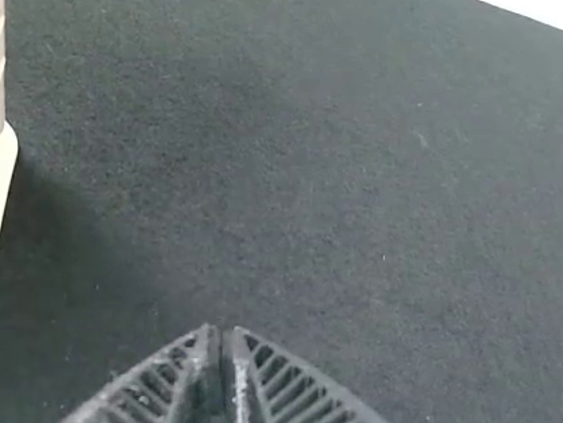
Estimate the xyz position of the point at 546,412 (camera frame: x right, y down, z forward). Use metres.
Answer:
(0.095, 0.073, 0.221)

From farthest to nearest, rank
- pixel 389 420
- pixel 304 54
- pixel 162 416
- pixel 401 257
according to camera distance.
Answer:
pixel 304 54, pixel 401 257, pixel 389 420, pixel 162 416

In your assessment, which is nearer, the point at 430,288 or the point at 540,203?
the point at 430,288

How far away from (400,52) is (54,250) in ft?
0.69

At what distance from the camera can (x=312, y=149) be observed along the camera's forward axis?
0.865 feet

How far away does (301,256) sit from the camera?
228 mm

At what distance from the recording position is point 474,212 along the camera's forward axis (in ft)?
0.89

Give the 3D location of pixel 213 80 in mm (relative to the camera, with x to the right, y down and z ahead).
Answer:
(-30, -57, 270)

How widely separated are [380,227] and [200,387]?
0.476ft

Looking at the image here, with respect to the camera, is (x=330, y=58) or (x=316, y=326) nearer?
(x=316, y=326)

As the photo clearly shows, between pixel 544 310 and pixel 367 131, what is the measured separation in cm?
10.6

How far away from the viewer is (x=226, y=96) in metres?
0.27

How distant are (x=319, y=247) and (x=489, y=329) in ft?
0.24

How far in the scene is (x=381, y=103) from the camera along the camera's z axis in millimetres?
296

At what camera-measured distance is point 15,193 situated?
207 millimetres

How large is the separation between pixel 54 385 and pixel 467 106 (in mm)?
238

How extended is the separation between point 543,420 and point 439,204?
0.10 metres

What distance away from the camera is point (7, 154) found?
0.688ft

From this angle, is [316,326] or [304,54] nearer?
[316,326]

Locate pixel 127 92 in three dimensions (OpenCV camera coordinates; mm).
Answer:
(-62, -48, 250)

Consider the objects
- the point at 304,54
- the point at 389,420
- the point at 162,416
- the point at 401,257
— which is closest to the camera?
the point at 162,416

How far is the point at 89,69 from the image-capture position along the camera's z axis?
0.25 meters

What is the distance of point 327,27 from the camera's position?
0.32 metres
